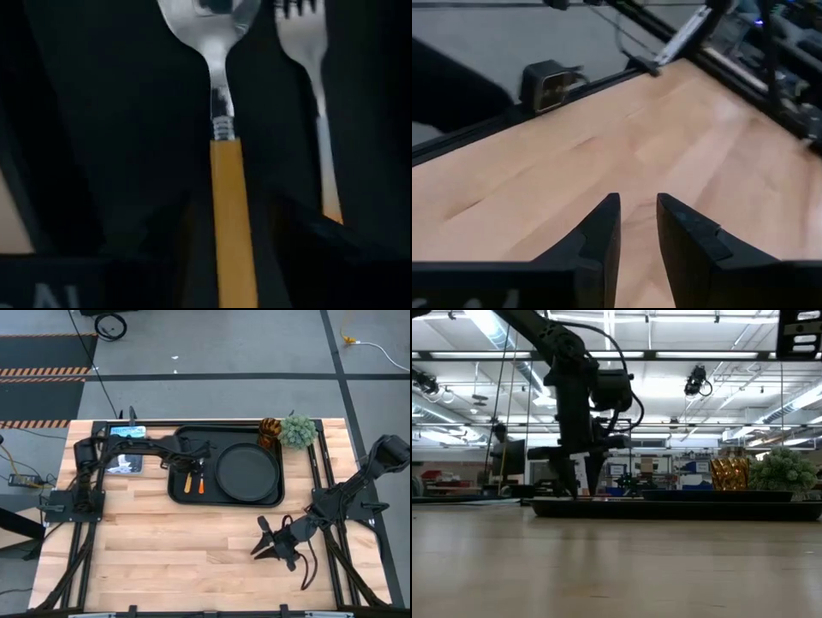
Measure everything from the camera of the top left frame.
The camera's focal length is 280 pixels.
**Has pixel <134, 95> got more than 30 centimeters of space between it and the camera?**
nope

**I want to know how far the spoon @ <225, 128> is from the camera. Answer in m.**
Depth: 0.110 meters.

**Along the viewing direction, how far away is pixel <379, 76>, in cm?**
That's 12.5 centimeters.

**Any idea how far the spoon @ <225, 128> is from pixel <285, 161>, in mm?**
About 39 millimeters, straight-line.

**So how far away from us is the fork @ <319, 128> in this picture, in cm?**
I'd estimate 12.6 centimeters.

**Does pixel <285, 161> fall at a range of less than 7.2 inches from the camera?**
yep

